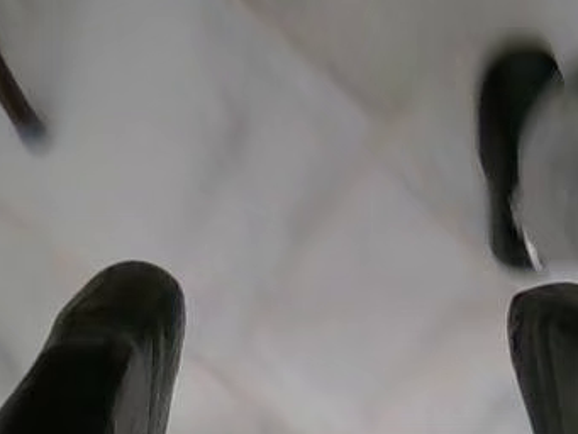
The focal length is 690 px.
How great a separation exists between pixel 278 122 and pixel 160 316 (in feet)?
1.725

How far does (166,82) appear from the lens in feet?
2.002

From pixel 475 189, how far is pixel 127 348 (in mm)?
551

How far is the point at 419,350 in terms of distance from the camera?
0.627m

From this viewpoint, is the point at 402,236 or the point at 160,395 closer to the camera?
the point at 160,395

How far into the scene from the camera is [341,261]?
62.1 cm

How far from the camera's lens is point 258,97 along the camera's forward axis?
1.979 feet

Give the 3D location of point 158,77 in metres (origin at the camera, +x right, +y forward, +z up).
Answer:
(-0.114, 0.610, 0.121)

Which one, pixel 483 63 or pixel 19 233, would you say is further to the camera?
pixel 19 233

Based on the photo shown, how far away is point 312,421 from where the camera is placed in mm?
656

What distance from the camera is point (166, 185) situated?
62.7 cm

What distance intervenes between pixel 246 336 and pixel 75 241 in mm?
185

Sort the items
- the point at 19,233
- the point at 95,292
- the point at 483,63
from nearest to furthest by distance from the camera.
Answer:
the point at 95,292 → the point at 483,63 → the point at 19,233

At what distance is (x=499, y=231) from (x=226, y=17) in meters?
0.298

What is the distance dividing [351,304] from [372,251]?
0.174 ft

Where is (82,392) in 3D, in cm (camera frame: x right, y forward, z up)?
(-2.0, 6.4, -1.7)

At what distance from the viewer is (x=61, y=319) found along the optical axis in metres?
0.080

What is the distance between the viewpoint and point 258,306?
640 mm

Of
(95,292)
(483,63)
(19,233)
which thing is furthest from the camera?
(19,233)

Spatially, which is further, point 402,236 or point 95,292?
point 402,236

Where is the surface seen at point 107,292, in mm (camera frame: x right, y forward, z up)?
(-23, 87, -10)

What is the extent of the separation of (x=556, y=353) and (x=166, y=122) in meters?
0.559

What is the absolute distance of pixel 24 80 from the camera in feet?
2.037
